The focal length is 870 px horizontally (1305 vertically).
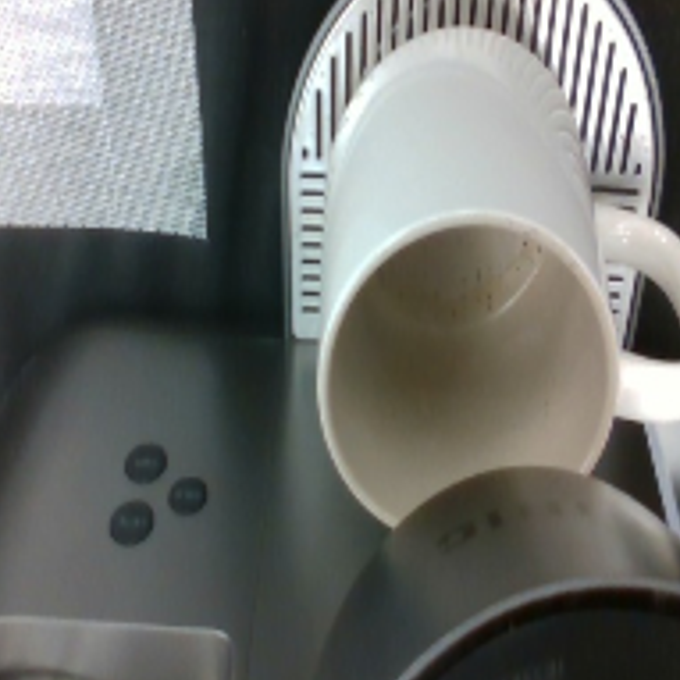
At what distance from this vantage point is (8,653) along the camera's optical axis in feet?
1.018

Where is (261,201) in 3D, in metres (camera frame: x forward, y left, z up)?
(0.384, 0.035, 0.041)

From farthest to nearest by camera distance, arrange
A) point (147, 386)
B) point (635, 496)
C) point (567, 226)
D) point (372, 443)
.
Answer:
point (147, 386) > point (635, 496) > point (372, 443) > point (567, 226)

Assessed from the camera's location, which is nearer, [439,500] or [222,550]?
[439,500]

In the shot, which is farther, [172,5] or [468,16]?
[172,5]

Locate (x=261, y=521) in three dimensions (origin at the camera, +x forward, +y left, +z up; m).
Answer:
(0.329, 0.030, -0.046)

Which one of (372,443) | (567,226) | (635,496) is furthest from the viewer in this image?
(635,496)

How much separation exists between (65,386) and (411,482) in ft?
0.514

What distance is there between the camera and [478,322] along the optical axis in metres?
0.362

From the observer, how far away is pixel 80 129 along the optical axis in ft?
1.243

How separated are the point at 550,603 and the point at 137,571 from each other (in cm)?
20.9

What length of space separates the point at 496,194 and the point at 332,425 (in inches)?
2.95

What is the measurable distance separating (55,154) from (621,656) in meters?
0.313

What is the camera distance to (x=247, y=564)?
31.7 cm

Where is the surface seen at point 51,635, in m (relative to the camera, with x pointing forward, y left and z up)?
(0.306, 0.100, -0.068)

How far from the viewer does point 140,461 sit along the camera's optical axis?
0.347 metres

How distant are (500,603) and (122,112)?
279mm

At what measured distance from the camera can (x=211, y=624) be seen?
302 millimetres

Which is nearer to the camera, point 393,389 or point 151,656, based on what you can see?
point 151,656

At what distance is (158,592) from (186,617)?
14mm

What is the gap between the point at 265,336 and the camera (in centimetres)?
39.6

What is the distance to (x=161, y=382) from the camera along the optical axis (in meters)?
0.375

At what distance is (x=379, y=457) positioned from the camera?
1.036ft
